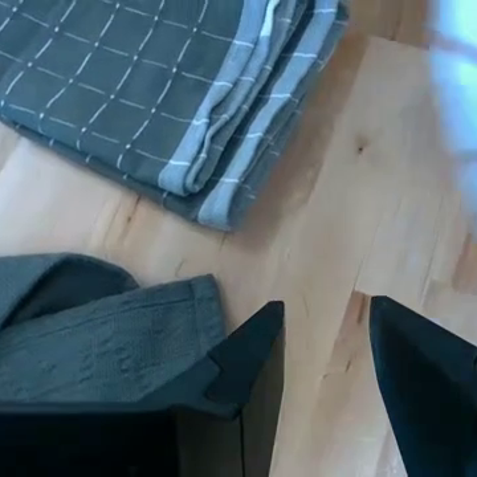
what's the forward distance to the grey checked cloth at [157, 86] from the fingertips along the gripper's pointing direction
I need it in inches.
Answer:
That'd be 8.7 in.
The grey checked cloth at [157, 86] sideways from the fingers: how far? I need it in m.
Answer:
Roughly 0.107 m left for the grey checked cloth at [157, 86].
